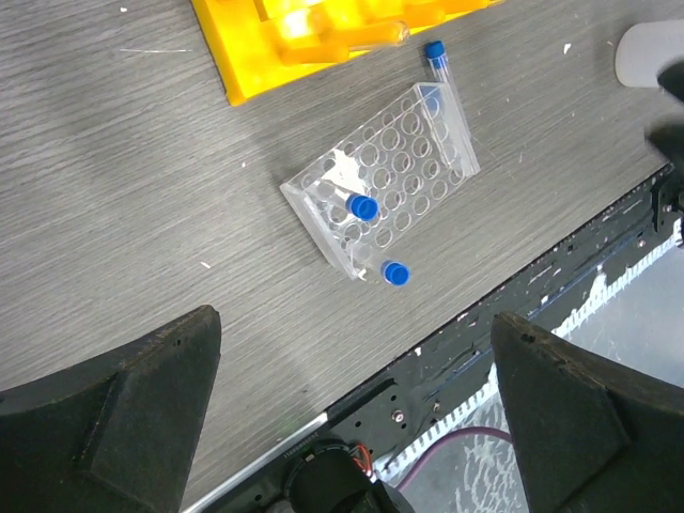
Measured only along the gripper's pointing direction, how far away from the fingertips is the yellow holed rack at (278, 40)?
around 18.8 cm
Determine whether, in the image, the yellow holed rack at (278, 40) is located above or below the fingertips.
above
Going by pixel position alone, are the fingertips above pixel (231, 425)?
yes
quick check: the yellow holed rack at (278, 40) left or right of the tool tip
left
